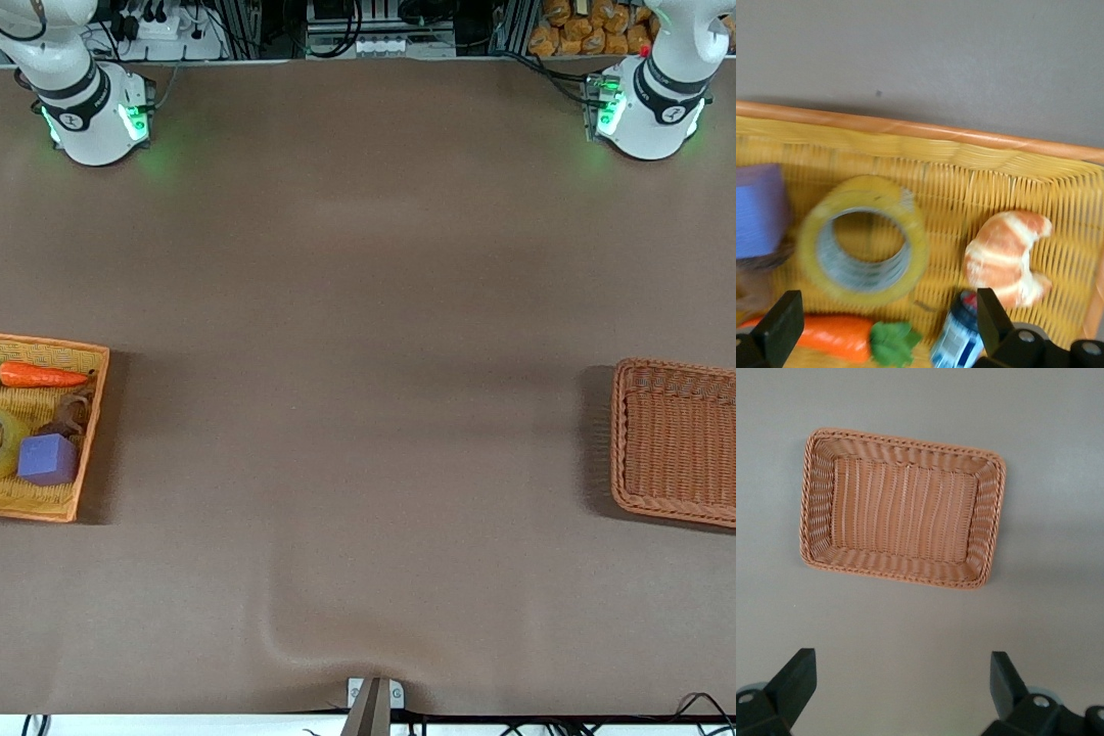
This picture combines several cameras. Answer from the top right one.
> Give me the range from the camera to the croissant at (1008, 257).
Close to 0.263m.
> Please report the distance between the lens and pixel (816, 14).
About 0.252m from the camera.
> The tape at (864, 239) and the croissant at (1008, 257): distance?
Estimated: 0.141m.
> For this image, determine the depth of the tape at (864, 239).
0.303m or so.
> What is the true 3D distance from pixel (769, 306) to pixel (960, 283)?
It's about 0.200m.
